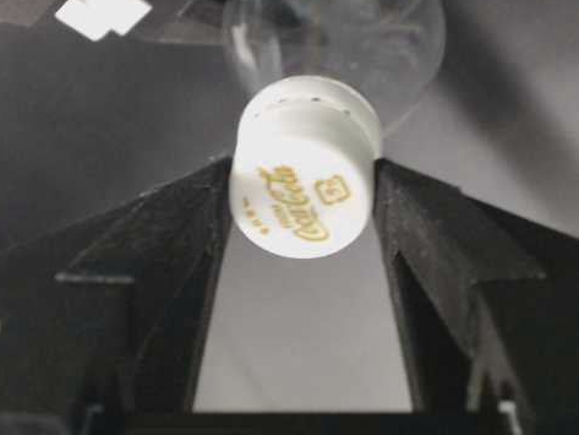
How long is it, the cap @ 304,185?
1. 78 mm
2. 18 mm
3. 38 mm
3. 38 mm
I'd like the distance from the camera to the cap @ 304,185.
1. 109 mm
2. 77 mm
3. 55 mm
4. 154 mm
4. 154 mm
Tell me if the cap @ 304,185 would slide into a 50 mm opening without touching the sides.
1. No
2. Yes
2. Yes
